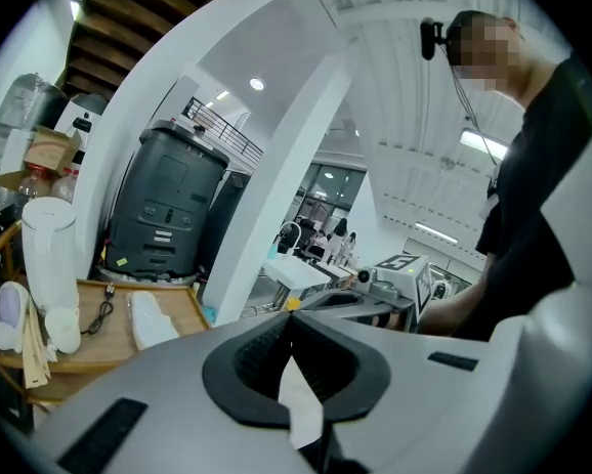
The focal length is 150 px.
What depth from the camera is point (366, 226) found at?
207.29 inches

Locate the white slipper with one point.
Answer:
[153,318]

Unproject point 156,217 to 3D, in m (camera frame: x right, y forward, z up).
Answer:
(-0.785, 0.680, 0.113)

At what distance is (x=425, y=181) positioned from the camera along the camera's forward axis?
2293 mm

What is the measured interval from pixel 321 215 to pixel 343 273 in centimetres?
443.1

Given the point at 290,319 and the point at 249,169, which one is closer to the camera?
the point at 290,319

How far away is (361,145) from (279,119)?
4107 millimetres

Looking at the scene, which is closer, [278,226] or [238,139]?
[278,226]

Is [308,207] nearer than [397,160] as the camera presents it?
No

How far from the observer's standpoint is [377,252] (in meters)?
4.99

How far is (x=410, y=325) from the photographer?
15.2 cm

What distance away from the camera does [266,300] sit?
59.85 inches

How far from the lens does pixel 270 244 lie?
1.01 metres

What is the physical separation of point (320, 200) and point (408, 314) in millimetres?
6766

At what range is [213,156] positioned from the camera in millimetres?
831

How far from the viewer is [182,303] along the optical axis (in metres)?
0.45

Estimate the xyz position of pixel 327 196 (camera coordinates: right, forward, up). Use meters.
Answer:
(1.351, 6.484, 1.771)

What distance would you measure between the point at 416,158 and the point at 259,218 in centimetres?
254.4
